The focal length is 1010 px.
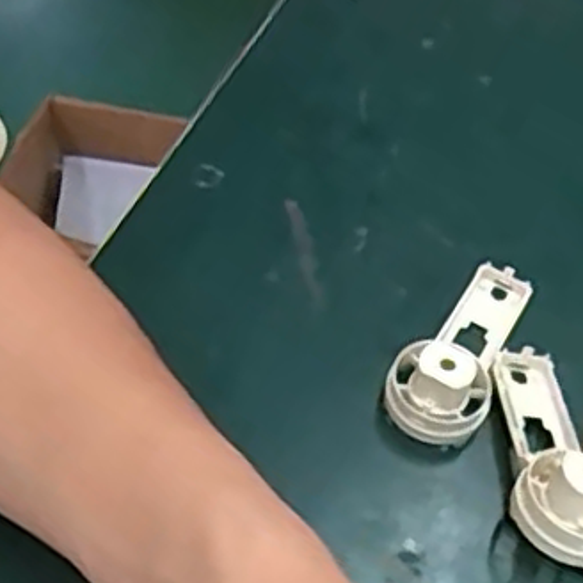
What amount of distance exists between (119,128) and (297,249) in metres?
0.789

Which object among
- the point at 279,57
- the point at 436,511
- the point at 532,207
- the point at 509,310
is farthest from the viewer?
the point at 279,57

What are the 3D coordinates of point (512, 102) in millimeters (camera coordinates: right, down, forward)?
(118, -101, 536)

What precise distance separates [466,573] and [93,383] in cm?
15.7

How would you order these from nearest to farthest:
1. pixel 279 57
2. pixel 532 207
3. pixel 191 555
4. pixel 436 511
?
1. pixel 191 555
2. pixel 436 511
3. pixel 532 207
4. pixel 279 57

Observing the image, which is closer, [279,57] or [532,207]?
[532,207]

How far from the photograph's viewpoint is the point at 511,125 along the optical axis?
1.717 feet

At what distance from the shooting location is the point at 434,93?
54.0cm

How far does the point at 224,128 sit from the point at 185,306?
0.381 feet

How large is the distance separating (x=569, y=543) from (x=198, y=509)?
0.145 metres

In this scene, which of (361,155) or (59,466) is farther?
(361,155)

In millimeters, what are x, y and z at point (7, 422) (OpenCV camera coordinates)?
(-85, 39, 304)

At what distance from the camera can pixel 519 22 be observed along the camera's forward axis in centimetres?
59.5

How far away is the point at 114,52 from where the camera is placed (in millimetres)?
2119

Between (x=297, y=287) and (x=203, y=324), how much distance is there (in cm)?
4.5

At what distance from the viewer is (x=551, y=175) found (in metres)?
0.499

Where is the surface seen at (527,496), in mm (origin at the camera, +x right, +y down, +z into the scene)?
(81, 71, 352)

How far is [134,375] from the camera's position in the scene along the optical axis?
0.306 meters

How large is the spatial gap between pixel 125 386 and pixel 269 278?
0.477 ft

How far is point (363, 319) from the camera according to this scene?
42.7 centimetres

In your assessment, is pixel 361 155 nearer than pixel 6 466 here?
No

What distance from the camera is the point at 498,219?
0.477 meters

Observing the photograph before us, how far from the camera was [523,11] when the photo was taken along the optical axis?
60.3 cm
